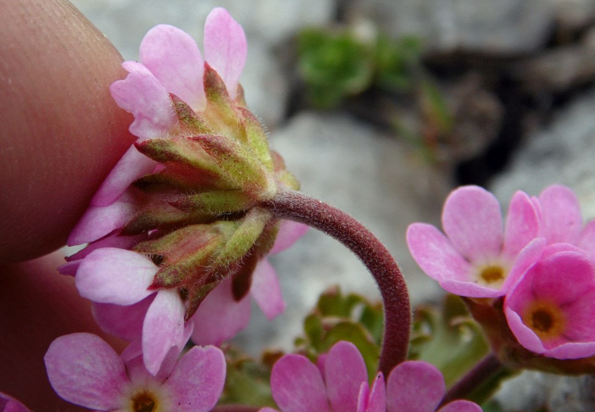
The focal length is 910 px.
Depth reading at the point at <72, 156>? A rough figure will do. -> Around 6 centimeters.
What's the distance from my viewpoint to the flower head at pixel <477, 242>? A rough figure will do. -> Around 6 centimeters.
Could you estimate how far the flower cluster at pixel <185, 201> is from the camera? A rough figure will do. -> Around 6 centimeters.
